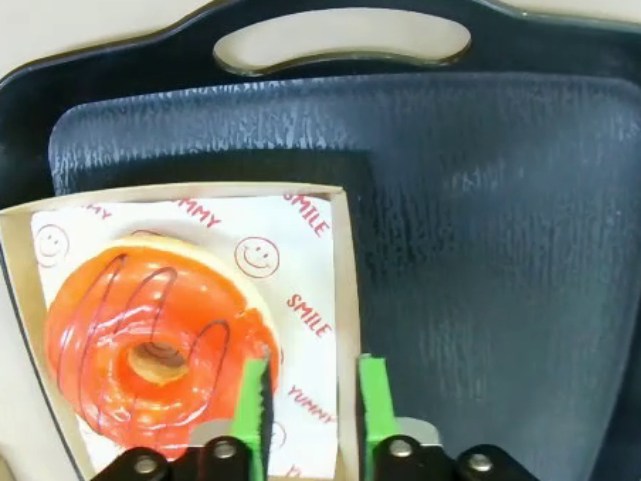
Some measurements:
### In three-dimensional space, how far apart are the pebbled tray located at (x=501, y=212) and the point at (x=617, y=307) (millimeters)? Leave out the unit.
72

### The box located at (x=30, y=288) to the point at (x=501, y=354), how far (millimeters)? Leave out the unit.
198

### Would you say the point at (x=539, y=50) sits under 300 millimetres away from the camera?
yes

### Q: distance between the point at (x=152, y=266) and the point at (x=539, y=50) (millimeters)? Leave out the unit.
151

